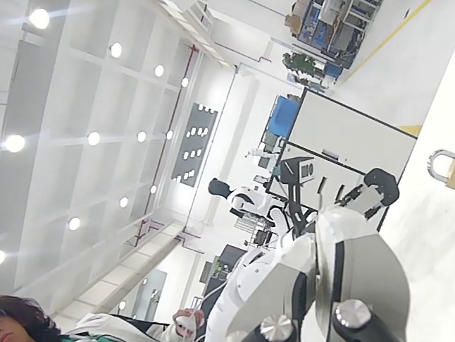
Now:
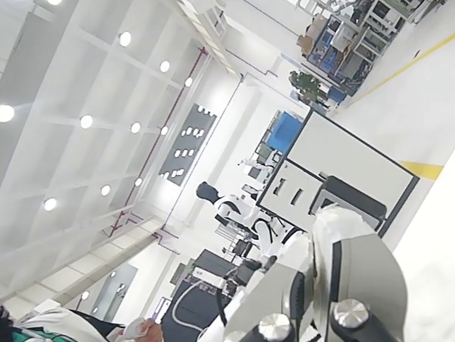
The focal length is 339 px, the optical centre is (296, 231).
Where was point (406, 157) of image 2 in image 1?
[408, 121]
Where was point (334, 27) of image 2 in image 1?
[319, 0]
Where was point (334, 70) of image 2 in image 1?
[327, 44]
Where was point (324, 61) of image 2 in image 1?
[315, 38]
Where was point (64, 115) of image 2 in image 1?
[72, 135]
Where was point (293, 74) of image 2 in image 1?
[286, 56]
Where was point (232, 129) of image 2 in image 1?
[235, 122]
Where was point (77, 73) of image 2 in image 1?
[76, 93]
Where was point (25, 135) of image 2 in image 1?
[39, 161]
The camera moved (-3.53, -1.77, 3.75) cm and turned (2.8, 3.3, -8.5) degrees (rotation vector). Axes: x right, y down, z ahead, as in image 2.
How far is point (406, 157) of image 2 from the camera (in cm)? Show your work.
In image 1: (408, 121)
Lens distortion: small
Without the rotation = (408, 121) rotated by (-2.8, -3.3, 8.5) degrees = (399, 156)
Shift in x = 399 − 406 = -7 px, too small to triangulate
Depth by eye ≈ 266.0 cm
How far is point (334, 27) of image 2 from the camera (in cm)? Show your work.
In image 1: (319, 0)
Lens distortion: too large to triangulate
Depth by eye ≈ 510.8 cm
